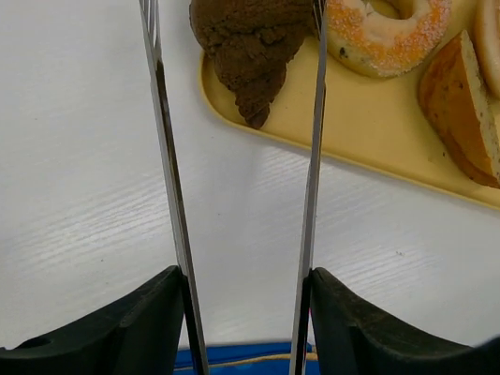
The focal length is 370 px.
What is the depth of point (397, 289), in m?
0.279
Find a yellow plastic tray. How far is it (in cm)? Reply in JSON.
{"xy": [376, 128], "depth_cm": 26.0}
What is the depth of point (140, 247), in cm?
25.1
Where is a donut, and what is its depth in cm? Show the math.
Pixel: (378, 46)
Edges: (328, 38), (441, 38)
Size in the image = 441 - 328 = 113 px
True size ≈ 7.1 cm
Distance from the camera = focal length · true size / size in the image = 370 · 7.1 / 113 = 23.2 cm
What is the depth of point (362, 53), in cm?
22.9
